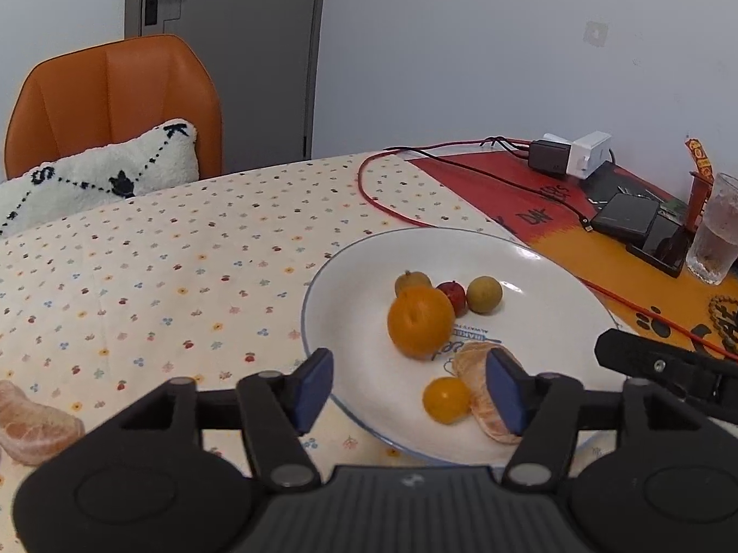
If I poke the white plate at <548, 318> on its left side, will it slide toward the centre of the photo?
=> no
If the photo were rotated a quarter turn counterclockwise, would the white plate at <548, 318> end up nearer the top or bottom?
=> top
